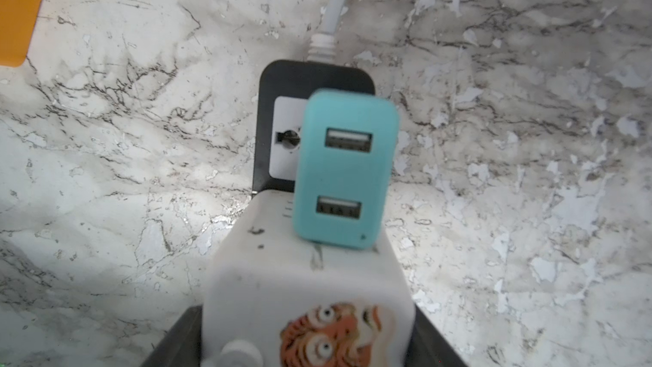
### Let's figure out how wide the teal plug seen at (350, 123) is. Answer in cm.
2.6 cm

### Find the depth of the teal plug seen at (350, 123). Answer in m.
0.080 m

